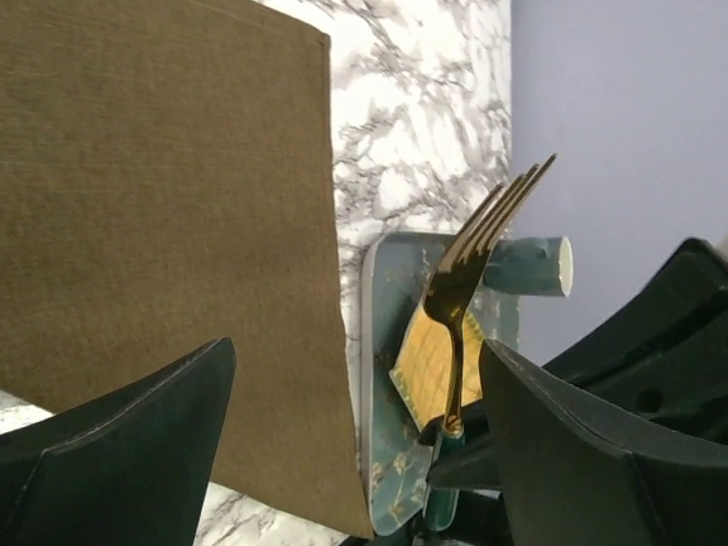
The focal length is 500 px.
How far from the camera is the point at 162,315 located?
29.9cm

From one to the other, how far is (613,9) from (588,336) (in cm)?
79.1

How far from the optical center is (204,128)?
1.053 ft

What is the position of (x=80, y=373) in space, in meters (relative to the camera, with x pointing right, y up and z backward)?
(-0.147, -0.052, -0.257)

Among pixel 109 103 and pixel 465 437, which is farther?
pixel 109 103

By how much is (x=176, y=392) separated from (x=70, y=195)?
0.193 meters

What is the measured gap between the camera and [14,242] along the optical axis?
0.234 meters

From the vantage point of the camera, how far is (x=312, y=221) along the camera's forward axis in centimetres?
41.0

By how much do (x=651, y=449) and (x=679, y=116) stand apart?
826 millimetres

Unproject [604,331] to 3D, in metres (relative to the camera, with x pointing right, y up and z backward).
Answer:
(0.090, -0.022, -0.181)

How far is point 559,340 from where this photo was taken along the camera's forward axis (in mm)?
830

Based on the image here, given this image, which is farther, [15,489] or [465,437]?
[465,437]

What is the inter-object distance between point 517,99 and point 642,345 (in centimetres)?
77.7

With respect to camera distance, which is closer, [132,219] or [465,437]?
[465,437]

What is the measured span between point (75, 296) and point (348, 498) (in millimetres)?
305

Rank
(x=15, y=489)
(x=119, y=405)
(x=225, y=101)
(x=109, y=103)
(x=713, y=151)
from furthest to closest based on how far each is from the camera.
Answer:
(x=713, y=151), (x=225, y=101), (x=109, y=103), (x=119, y=405), (x=15, y=489)

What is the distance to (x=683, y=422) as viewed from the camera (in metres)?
0.157

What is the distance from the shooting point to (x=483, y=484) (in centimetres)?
18.8

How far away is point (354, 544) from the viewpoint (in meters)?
0.480

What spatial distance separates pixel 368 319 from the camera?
463 mm

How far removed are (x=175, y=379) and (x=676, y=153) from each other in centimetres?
82.6

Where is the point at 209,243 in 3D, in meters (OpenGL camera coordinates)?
(-0.101, 0.019, -0.326)

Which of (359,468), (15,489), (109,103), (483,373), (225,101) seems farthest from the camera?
(359,468)
